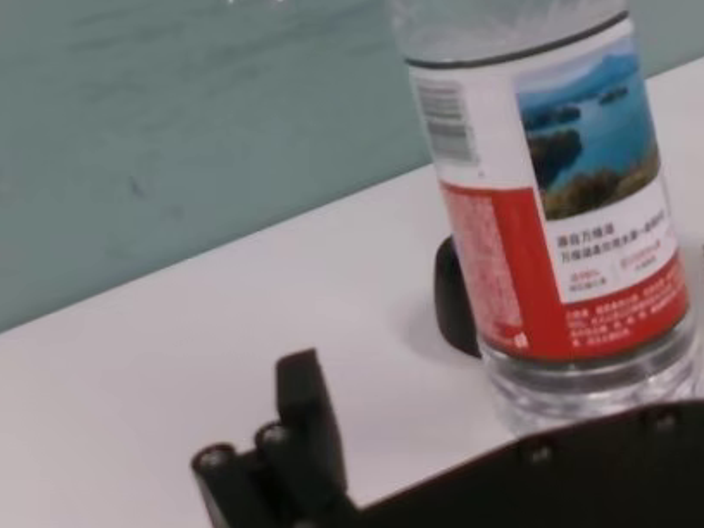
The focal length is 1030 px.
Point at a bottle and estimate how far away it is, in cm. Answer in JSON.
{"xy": [506, 0], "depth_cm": 26.5}
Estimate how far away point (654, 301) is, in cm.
28.6
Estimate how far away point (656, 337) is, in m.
0.29
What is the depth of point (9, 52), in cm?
52.0
